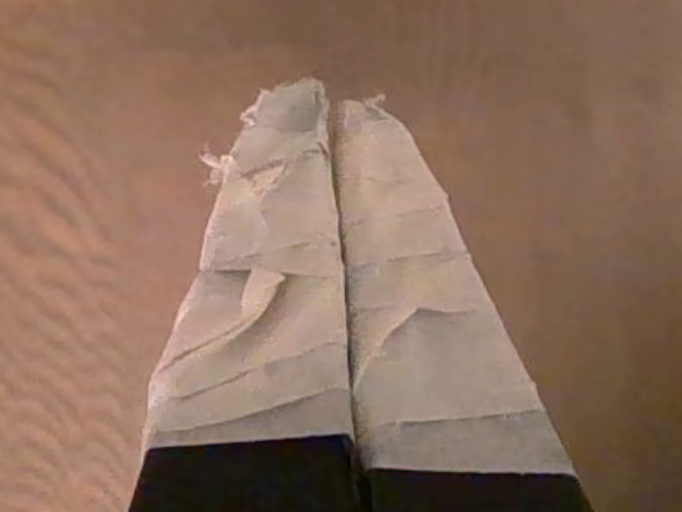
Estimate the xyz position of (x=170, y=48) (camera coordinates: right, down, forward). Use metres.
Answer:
(-0.097, -0.118, 0.530)

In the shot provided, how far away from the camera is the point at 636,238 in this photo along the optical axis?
1.885 feet

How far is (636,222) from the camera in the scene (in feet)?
1.878

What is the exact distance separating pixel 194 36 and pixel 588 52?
0.725ft

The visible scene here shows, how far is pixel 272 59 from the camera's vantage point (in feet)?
1.759

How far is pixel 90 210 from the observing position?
1.782 feet

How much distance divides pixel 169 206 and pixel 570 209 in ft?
0.751

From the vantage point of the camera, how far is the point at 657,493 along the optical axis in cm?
60.8

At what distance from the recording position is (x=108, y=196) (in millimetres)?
543

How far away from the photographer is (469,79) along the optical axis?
1.797 feet

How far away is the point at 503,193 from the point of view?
0.563m

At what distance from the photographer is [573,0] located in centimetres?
54.3

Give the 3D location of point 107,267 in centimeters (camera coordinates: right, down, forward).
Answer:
(-13.6, 0.6, 55.0)

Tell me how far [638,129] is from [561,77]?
0.053 meters

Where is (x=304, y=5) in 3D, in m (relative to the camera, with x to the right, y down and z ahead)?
(-0.021, -0.141, 0.531)
